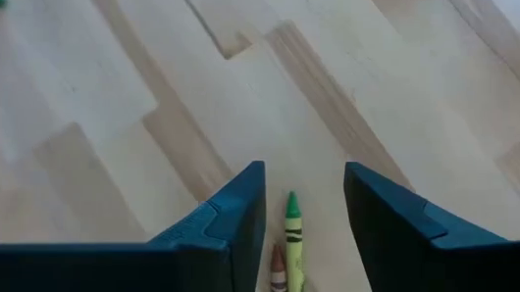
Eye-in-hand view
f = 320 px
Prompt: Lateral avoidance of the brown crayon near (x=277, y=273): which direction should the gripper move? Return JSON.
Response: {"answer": "right"}

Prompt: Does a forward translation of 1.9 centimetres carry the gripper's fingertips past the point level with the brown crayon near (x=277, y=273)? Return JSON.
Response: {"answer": false}

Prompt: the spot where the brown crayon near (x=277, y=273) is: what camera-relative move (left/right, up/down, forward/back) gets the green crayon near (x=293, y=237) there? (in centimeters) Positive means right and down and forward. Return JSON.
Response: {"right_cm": -0.9, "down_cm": 1.9, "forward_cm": 0.1}

